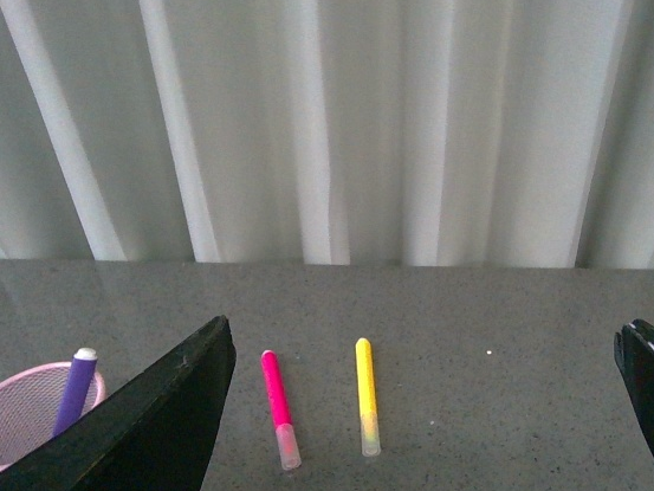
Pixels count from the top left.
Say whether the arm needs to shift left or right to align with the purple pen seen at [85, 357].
Left
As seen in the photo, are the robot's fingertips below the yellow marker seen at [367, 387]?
Nope
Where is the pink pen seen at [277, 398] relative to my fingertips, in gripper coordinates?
Left 10.2 cm; down 28.3 cm; forward 21.9 cm
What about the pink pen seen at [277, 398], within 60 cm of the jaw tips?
Yep
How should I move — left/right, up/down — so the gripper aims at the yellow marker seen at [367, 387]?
Left 2.0 cm; down 28.1 cm
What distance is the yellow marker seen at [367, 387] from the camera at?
About 44.1 cm
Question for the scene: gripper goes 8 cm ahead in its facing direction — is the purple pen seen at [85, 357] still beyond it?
Yep
